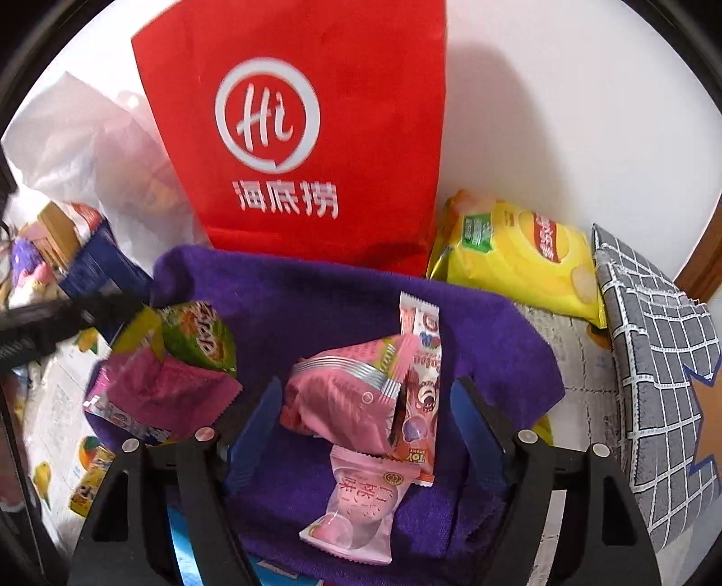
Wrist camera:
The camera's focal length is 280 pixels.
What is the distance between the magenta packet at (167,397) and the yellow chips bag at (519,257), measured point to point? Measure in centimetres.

~28.5 centimetres

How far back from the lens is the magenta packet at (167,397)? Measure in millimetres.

~140 millimetres

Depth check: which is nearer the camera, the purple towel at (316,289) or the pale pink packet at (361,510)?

The pale pink packet

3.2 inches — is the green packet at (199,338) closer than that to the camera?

No

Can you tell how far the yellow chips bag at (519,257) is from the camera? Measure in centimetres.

~20.6 centimetres

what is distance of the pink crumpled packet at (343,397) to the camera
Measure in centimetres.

~13.8 centimetres

